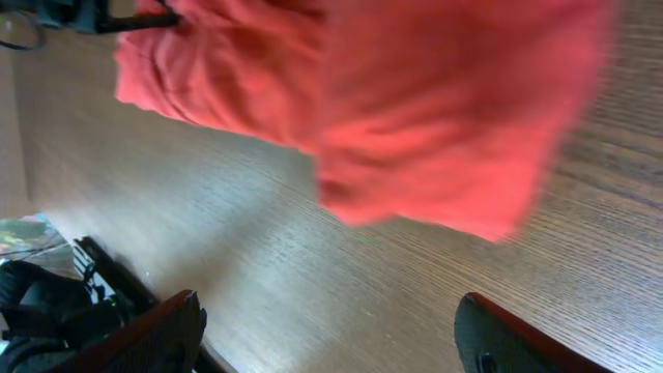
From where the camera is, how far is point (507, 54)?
0.17 meters

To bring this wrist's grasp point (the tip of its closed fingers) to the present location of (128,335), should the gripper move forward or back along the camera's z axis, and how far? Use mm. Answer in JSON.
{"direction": "back", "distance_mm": 29}

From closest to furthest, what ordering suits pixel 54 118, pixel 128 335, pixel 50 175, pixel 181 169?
pixel 128 335, pixel 181 169, pixel 54 118, pixel 50 175

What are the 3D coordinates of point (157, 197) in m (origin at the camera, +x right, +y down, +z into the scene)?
(-0.211, 0.015, 0.415)

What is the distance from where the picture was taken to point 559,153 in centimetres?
16.8

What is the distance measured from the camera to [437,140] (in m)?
0.19

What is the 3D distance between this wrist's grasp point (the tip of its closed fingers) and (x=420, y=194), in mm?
128

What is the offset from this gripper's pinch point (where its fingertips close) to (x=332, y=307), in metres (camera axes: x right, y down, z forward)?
(0.003, 0.064, 0.177)

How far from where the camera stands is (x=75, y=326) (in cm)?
41.9

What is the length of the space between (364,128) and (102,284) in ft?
1.63

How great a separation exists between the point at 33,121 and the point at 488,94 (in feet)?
2.77

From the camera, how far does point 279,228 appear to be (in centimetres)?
29.4

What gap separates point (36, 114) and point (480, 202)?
2.700ft

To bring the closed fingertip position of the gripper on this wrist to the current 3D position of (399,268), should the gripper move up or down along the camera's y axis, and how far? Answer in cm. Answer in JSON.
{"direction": "down", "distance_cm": 2.2}

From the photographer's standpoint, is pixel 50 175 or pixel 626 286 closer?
pixel 626 286

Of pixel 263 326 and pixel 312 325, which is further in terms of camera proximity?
pixel 263 326

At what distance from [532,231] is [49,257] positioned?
99.66 inches

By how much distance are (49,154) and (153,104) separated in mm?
479

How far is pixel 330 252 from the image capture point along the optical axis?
0.26m

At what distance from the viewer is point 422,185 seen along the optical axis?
20.4cm

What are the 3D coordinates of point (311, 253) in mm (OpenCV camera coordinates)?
(-14, 56, 277)

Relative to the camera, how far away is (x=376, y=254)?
0.24m

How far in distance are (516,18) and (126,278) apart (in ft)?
1.88

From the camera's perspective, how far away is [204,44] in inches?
11.00

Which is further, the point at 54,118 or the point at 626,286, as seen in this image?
the point at 54,118

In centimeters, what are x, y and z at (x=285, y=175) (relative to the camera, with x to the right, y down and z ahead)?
(-3.6, -0.8, 28.1)

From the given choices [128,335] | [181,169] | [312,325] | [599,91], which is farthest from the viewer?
[181,169]
